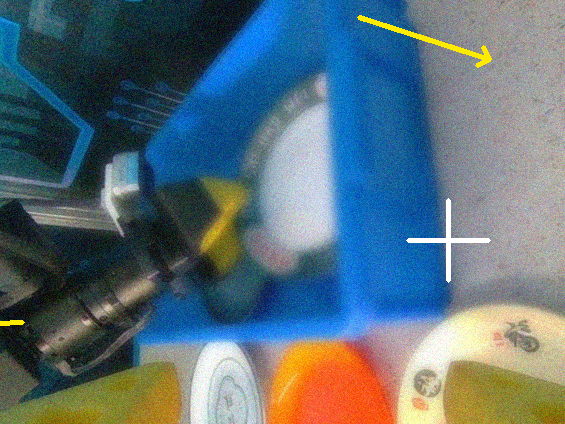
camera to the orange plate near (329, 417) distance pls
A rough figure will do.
Around 33 centimeters
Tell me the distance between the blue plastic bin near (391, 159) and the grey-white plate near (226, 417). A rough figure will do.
Around 37 centimeters
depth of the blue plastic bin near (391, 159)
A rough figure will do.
Around 24 centimeters
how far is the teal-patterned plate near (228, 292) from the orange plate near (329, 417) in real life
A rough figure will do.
Around 20 centimeters
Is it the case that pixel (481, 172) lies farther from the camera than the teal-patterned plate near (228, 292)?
No
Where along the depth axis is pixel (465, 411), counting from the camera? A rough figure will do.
Around 8 centimeters
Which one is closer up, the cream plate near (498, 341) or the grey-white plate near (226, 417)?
The cream plate
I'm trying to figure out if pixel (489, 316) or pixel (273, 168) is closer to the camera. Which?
Pixel (489, 316)
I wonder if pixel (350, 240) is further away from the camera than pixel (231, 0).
No
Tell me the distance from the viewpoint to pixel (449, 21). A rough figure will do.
Around 29 centimeters
